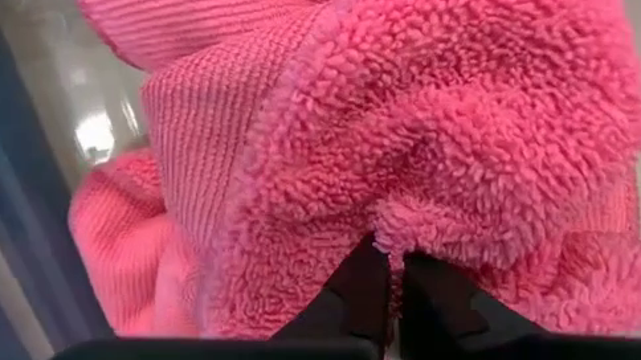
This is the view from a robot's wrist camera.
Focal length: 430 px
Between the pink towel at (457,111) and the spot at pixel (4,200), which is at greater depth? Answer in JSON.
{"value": "spot at pixel (4,200)"}
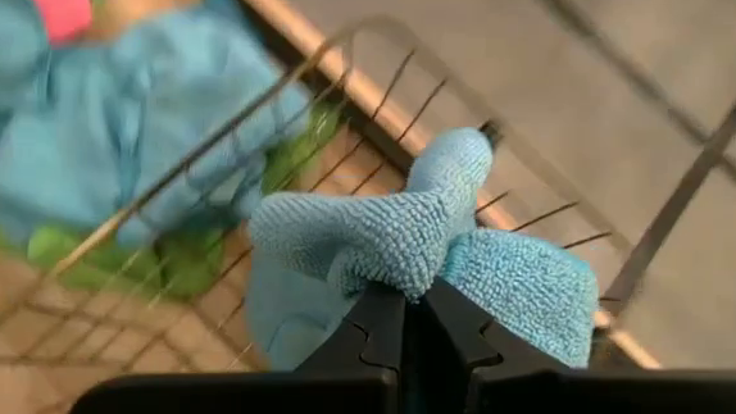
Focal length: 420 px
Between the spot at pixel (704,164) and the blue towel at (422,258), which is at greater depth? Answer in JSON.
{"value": "spot at pixel (704,164)"}
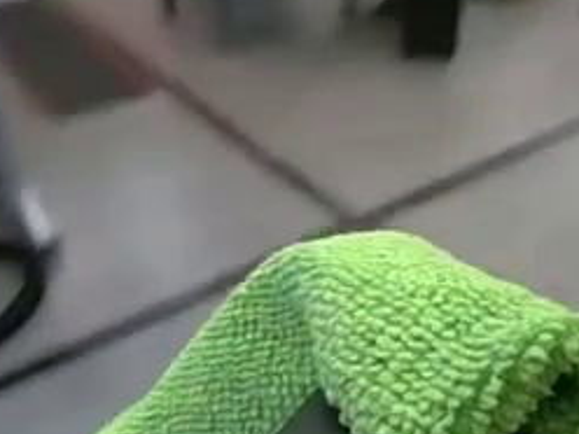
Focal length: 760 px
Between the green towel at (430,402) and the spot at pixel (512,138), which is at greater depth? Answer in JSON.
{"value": "spot at pixel (512,138)"}
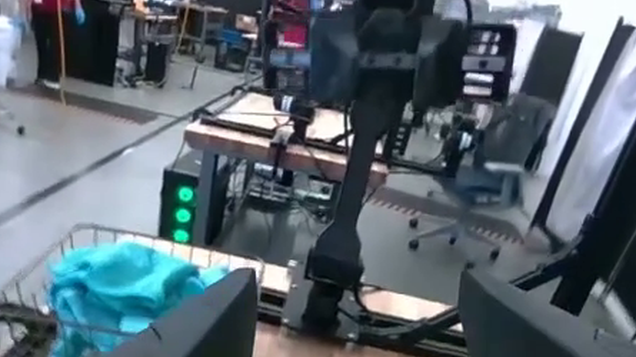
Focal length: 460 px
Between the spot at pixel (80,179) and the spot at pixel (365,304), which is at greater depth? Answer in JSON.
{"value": "spot at pixel (80,179)"}
